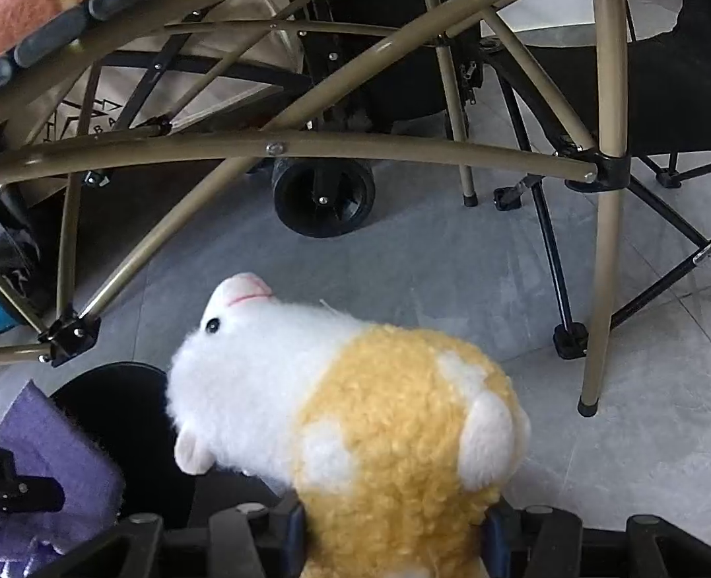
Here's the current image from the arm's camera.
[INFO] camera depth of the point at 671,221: 42.0 cm
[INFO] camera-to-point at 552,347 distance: 55.8 cm
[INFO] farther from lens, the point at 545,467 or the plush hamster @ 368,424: The point at 545,467
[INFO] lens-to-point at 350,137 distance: 25.4 cm
